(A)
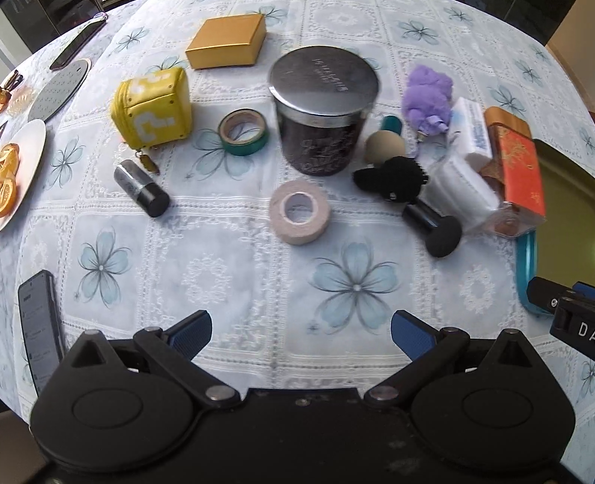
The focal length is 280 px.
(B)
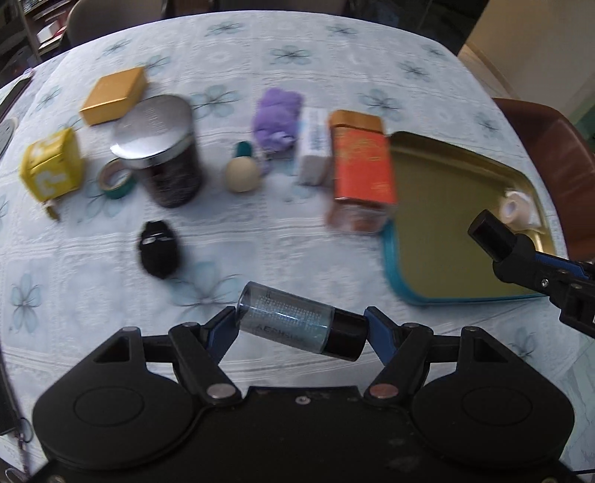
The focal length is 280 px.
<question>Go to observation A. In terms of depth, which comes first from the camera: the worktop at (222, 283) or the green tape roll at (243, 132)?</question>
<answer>the worktop</answer>
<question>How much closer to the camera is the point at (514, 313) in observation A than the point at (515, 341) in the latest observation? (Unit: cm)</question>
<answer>5.5 cm</answer>
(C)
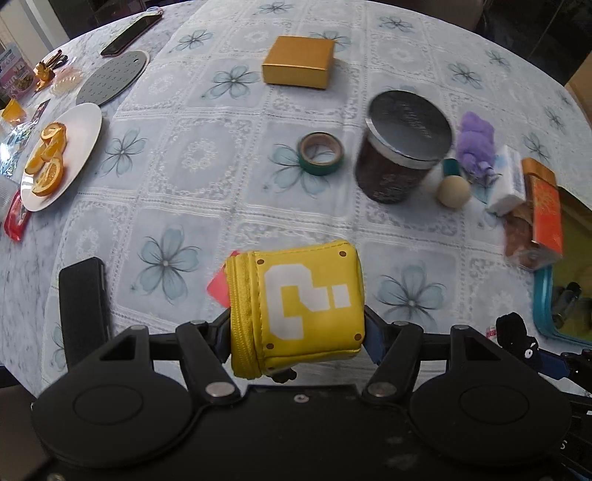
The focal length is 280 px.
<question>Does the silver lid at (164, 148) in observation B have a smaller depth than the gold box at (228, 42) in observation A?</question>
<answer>yep</answer>
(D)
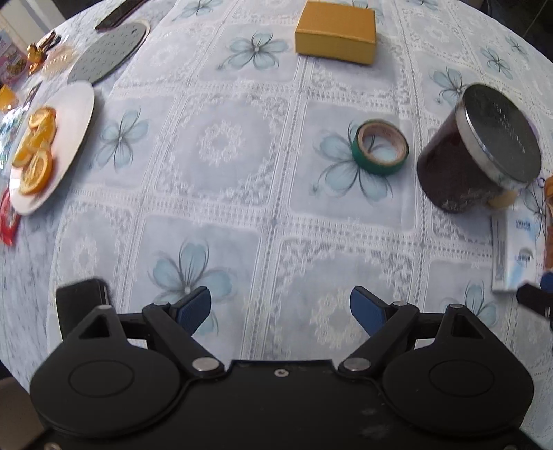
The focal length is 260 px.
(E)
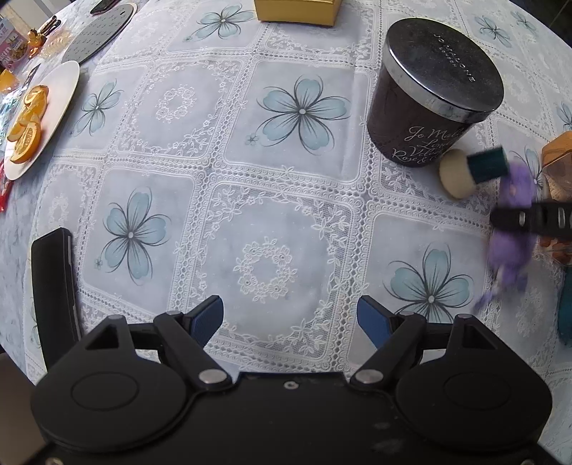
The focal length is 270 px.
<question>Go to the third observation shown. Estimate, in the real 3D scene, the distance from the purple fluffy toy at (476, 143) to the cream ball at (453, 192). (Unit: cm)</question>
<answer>8.3 cm</answer>
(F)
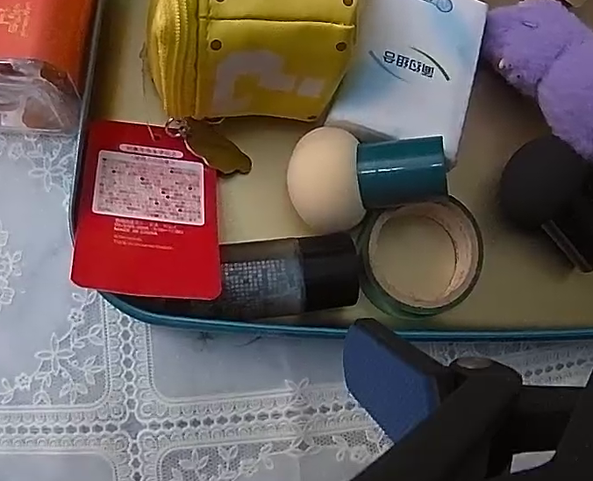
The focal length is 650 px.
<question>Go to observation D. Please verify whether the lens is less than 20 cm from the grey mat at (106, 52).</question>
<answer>nope</answer>
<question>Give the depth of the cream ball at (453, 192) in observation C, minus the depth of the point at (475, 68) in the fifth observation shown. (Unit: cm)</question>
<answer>15.1 cm</answer>
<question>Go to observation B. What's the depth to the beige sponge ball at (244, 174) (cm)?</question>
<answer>26.7 cm</answer>
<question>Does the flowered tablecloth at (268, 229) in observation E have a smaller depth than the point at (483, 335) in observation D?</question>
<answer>nope</answer>
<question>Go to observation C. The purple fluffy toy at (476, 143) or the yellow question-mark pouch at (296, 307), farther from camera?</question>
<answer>the purple fluffy toy</answer>
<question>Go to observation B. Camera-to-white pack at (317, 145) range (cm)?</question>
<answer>26.4 cm</answer>
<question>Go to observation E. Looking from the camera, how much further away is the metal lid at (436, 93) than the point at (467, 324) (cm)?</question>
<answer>2.6 cm</answer>
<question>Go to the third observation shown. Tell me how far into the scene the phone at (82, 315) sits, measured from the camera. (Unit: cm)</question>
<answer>23.0 cm</answer>
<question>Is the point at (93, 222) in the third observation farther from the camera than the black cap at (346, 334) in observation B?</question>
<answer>yep</answer>
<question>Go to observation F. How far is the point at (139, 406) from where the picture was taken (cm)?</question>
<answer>23.9 cm</answer>
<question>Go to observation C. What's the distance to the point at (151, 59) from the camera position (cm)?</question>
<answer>37.2 cm</answer>
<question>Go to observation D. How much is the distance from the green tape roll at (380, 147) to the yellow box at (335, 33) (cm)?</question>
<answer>13.3 cm</answer>
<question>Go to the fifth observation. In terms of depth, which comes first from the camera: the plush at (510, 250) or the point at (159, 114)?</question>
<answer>the plush at (510, 250)</answer>
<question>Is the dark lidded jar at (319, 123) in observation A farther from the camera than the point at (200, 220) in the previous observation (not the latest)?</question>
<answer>nope</answer>
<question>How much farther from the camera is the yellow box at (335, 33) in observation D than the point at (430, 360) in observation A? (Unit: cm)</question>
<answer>13.5 cm</answer>
